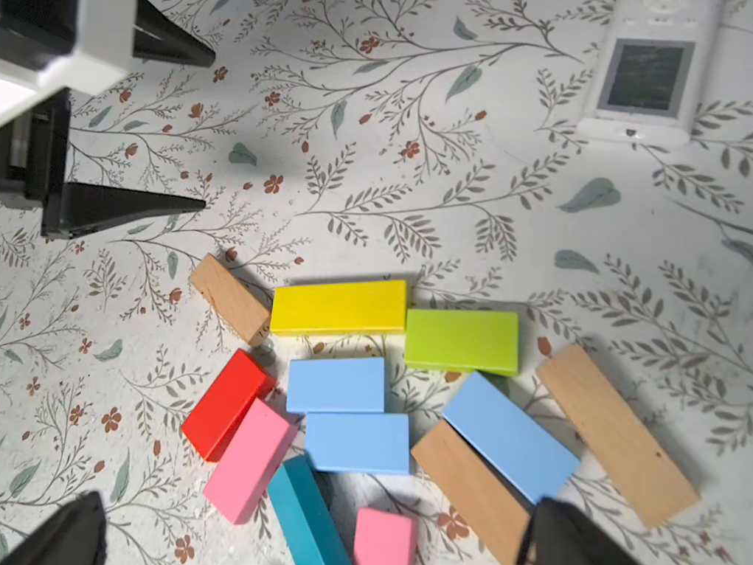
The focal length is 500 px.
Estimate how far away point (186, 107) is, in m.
0.466
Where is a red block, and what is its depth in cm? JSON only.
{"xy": [243, 384], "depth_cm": 31.3}
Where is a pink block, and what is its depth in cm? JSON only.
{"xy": [386, 535], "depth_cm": 24.8}
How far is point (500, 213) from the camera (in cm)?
30.6
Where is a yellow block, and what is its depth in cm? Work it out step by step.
Pixel: (366, 307)
Endpoints: (272, 309), (406, 306)
Apparent size = √((406 - 272)² + (309 - 306)²) = 134 px
Physical size ≈ 8.8 cm
Distance from the camera = focal length × physical size / apparent size = 500 × 8.8 / 134 = 32.8 cm
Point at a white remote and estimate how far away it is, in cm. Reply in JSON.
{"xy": [647, 82], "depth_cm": 28.3}
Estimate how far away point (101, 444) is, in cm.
35.5
